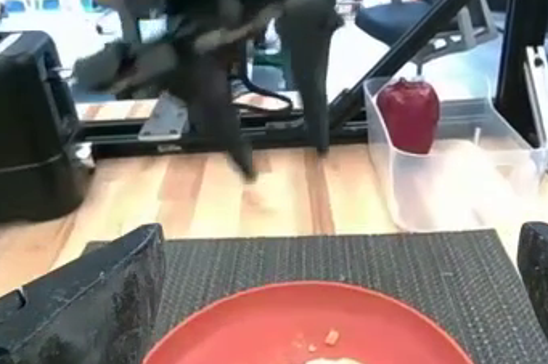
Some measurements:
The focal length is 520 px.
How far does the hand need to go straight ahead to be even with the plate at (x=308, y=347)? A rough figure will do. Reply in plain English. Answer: The forward offset of the plate at (x=308, y=347) from the gripper's fingertips along the gripper's pointing direction is 18 centimeters.
